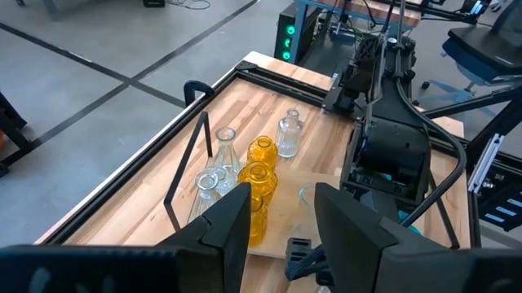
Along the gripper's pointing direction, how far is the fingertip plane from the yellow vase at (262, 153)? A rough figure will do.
The yellow vase at (262, 153): 0.38m.
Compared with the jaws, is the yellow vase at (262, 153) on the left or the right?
Going by the photo, left.
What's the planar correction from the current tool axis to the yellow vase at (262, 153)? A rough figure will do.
Move 0.01m left and 0.13m down.
